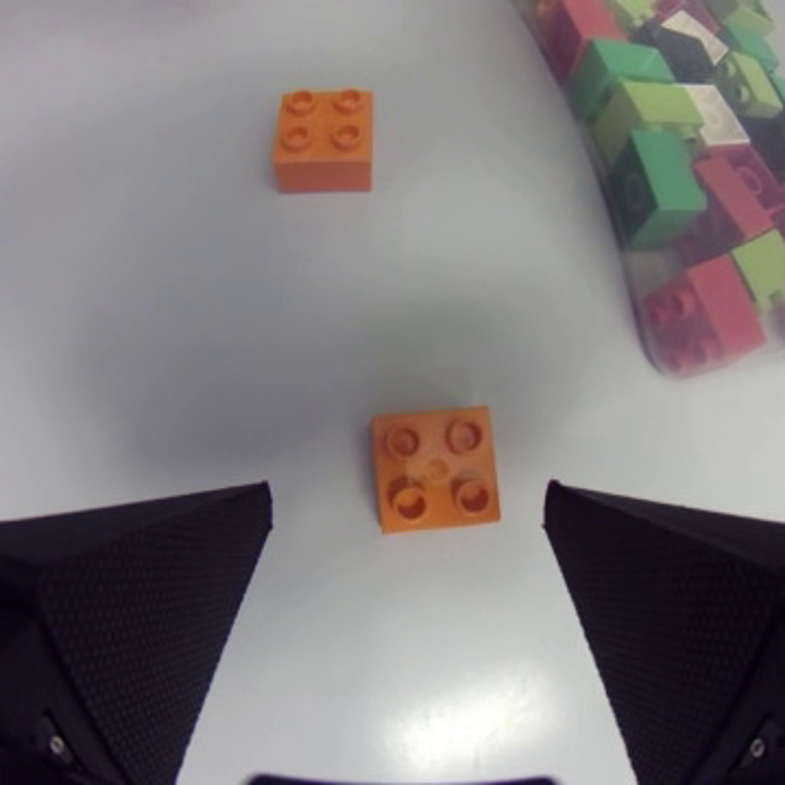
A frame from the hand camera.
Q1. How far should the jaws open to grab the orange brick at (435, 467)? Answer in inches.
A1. 1.2 in

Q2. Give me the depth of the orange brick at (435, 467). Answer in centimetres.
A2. 12.6 cm

